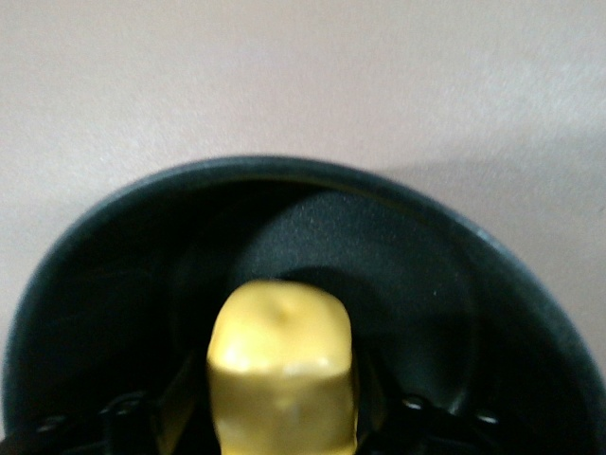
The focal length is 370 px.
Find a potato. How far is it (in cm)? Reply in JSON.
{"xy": [281, 365], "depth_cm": 12.7}
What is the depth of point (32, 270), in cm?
20.1
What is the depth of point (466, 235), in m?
0.081
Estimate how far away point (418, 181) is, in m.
0.157
